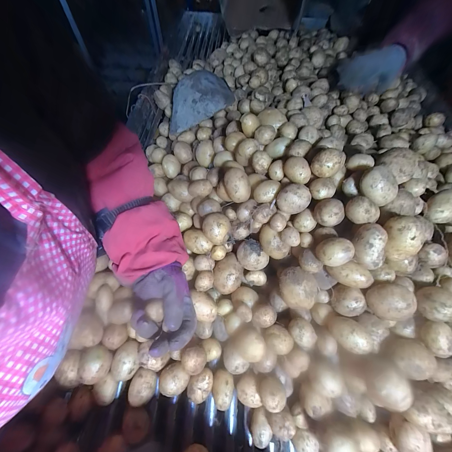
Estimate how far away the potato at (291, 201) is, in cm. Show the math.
Opposite edges: (276, 199), (311, 199)
Physical span ≈ 5.4 cm
Apparent span = 311 - 276 = 35 px
Focal length ≈ 210 px
Distance from the camera = focal length * physical span / apparent span = 210 * 5.4 / 35 = 32.4 cm
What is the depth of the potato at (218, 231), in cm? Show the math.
Opposite edges: (216, 212), (216, 245)
Physical span ≈ 5.8 cm
Apparent span = 245 - 212 = 33 px
Distance from the camera = focal length * physical span / apparent span = 210 * 5.8 / 33 = 36.9 cm
